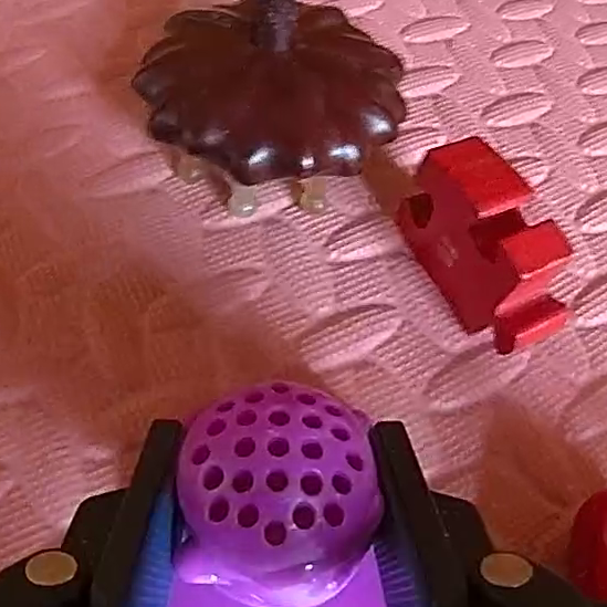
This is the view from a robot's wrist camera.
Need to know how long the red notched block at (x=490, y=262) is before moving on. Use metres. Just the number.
0.047
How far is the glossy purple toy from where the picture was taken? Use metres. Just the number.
0.092
